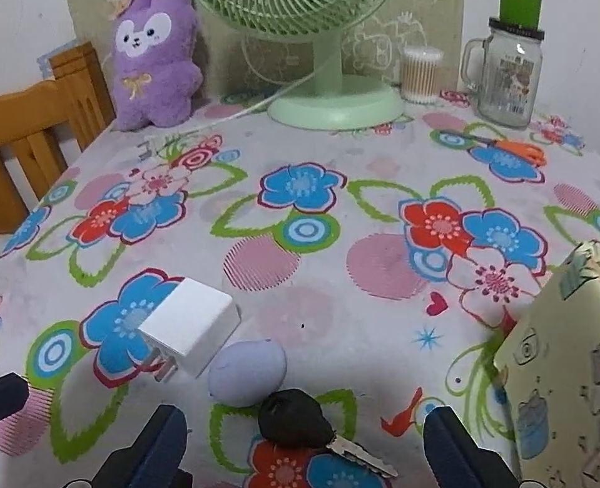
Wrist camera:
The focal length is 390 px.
[request] Need depth of the spot at pixel column 134, row 295 from the camera. [inches]
[reply] ~9.9in
[request] Nearer to camera: the spot at pixel column 455, row 323, or the spot at pixel column 503, row 442?
[reply] The spot at pixel column 503, row 442
[request] The spot at pixel column 589, row 151 — depth in inches?
[reply] ~15.6in
[request] For this image, determine the depth of the spot at pixel column 478, row 347. [inches]
[reply] ~7.8in
[request] How far off is the spot at pixel column 503, row 442 from the spot at pixel column 589, row 151 in inches?
[reply] ~17.2in
